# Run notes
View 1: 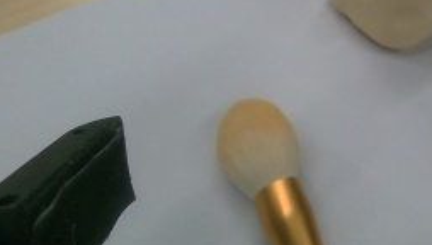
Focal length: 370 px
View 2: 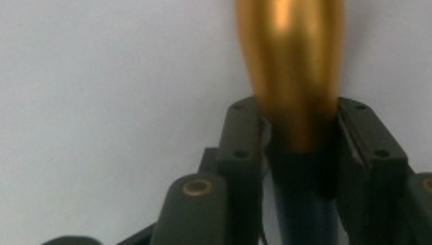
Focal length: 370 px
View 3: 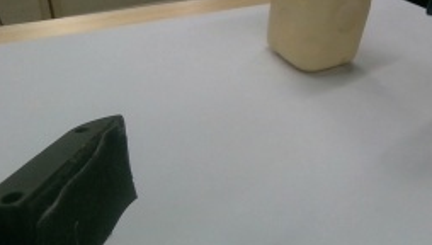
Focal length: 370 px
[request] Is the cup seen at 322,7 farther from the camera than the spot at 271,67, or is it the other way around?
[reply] the spot at 271,67
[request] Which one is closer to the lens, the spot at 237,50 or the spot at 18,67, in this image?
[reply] the spot at 18,67
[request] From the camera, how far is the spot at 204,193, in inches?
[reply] 9.5 inches
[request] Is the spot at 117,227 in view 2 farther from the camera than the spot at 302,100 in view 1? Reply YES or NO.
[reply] NO
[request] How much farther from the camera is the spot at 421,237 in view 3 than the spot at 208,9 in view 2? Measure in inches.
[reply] 4.6 inches
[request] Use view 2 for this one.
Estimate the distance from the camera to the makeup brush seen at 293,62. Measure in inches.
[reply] 2.7 inches
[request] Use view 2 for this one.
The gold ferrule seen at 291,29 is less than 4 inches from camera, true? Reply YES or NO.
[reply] YES
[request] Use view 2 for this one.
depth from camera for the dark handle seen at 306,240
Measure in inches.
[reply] 3.3 inches
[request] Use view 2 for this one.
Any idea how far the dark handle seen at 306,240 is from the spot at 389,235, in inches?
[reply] 0.8 inches
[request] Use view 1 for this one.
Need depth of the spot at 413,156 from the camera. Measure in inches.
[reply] 7.8 inches
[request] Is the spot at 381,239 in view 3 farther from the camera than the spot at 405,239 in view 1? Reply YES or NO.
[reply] YES
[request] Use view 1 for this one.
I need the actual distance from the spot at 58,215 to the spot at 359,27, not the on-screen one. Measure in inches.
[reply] 9.3 inches
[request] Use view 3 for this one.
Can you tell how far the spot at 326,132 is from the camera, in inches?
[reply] 11.6 inches
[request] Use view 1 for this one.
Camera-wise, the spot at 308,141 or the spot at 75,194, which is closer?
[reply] the spot at 75,194
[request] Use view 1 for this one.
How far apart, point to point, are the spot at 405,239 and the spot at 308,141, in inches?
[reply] 2.8 inches
